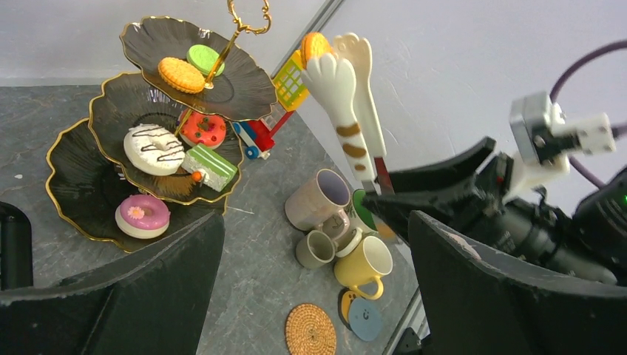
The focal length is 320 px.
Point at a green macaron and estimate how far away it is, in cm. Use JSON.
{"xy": [203, 55], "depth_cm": 38.9}
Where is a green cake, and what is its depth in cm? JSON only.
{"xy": [203, 160], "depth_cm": 42.4}
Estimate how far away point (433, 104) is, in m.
0.763
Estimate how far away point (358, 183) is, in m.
0.916
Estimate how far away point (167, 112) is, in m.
0.456
